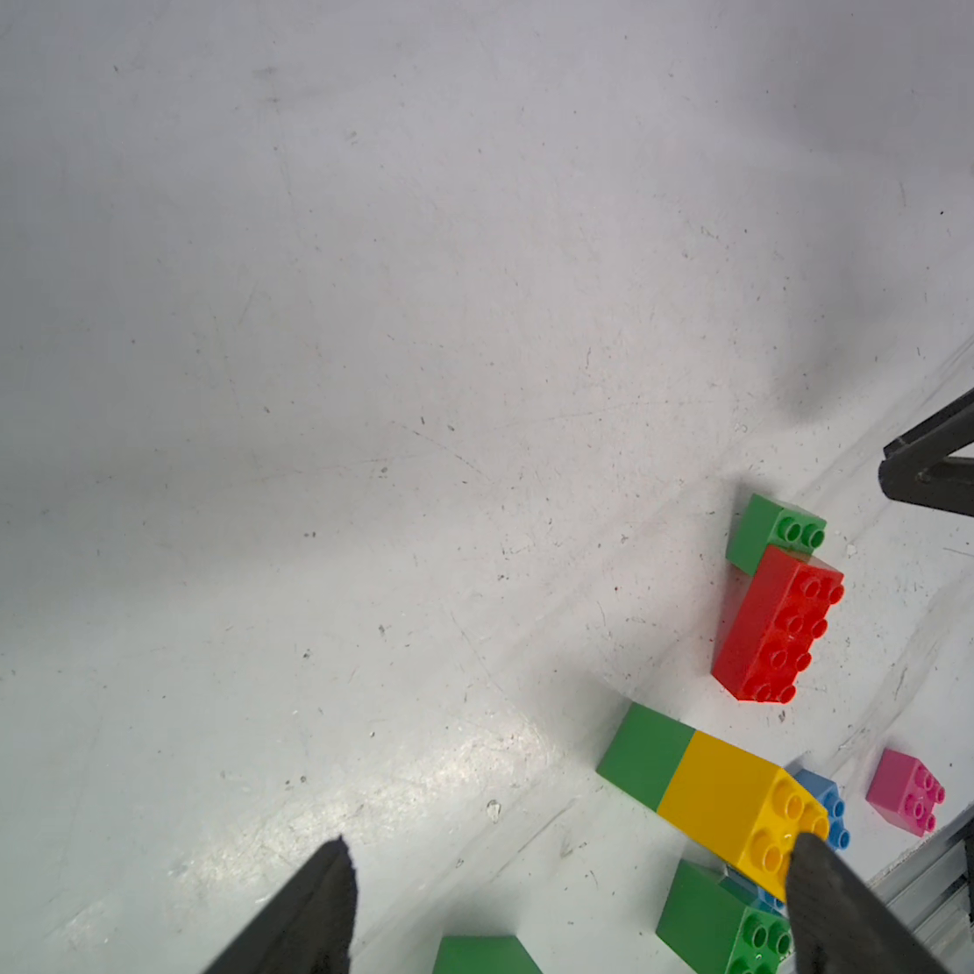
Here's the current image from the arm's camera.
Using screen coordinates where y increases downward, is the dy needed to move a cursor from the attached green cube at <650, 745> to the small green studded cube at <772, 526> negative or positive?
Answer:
negative
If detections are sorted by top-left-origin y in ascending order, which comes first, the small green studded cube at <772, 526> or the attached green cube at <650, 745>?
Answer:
the small green studded cube
